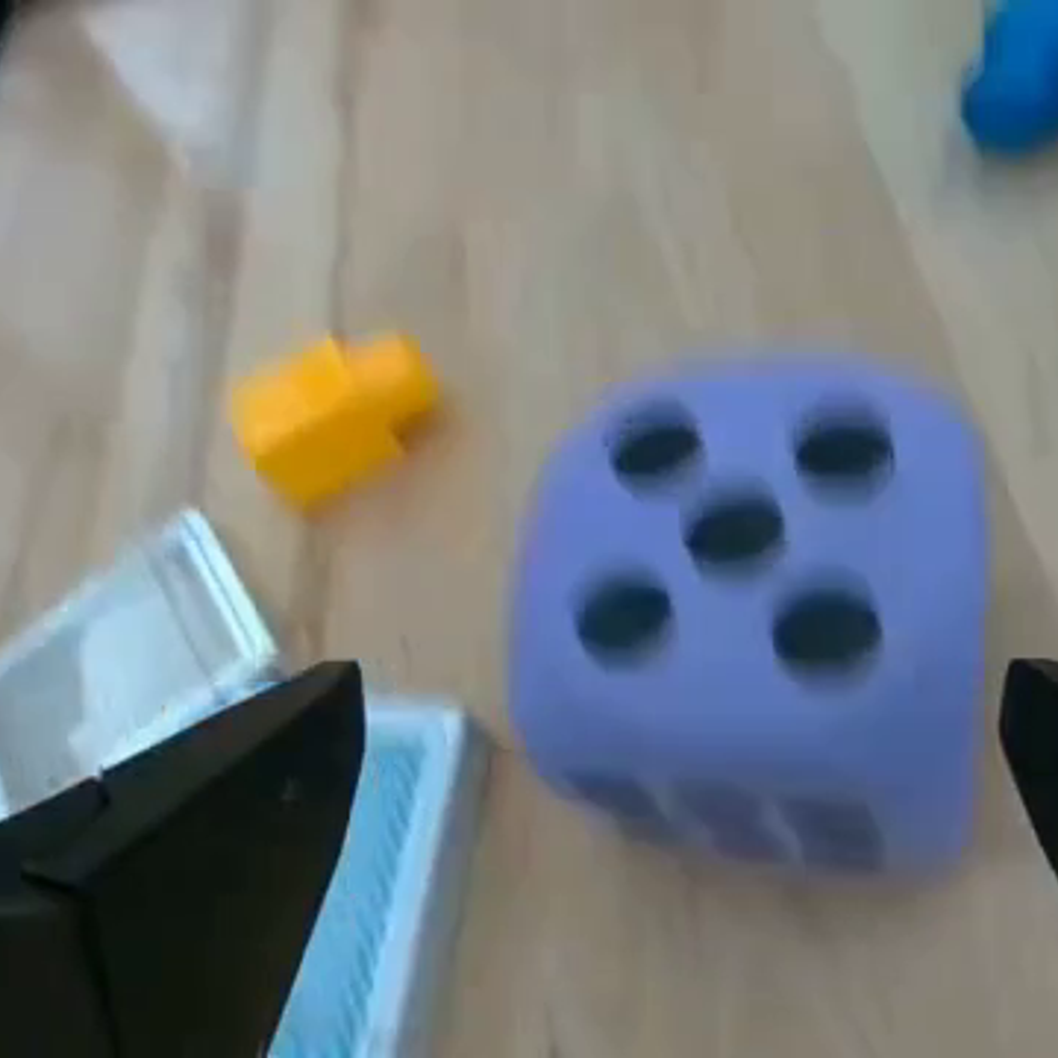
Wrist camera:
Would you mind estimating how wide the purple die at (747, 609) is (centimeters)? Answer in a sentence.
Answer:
A grasp on the purple die at (747, 609) requires a jaw opening of about 7.5 centimeters.
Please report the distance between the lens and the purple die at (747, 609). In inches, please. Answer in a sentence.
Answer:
The distance from the camera to the purple die at (747, 609) is 5.9 inches.
